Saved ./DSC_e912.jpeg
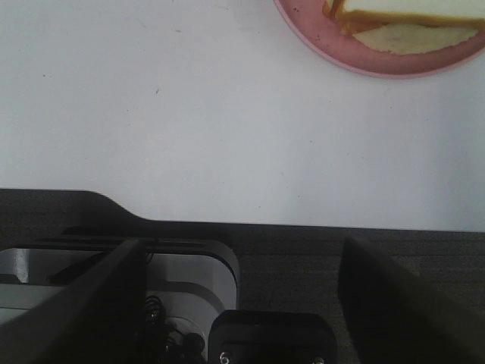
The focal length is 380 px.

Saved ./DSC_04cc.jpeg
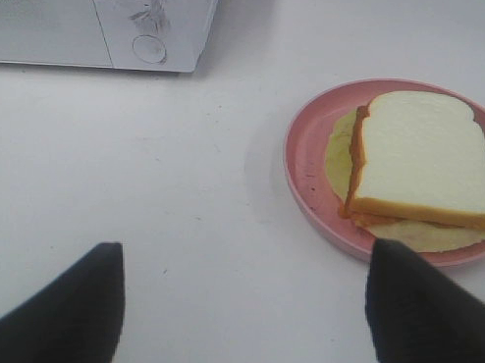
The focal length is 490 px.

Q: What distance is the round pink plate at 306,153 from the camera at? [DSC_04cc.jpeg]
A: Its depth is about 459 millimetres.
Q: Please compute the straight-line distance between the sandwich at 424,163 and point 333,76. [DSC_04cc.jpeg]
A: Straight line: 185 millimetres.
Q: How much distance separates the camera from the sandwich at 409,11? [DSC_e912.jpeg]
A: About 261 millimetres from the camera.
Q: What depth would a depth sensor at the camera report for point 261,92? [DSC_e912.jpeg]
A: 318 millimetres or so.
